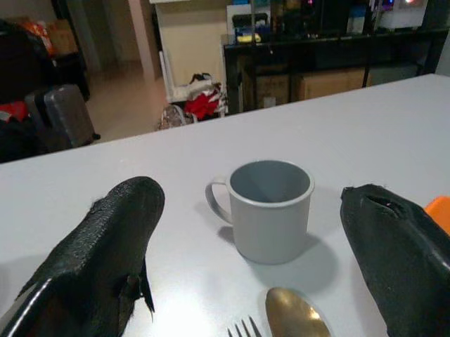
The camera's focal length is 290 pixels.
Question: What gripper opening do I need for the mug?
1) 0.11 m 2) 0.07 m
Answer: 1

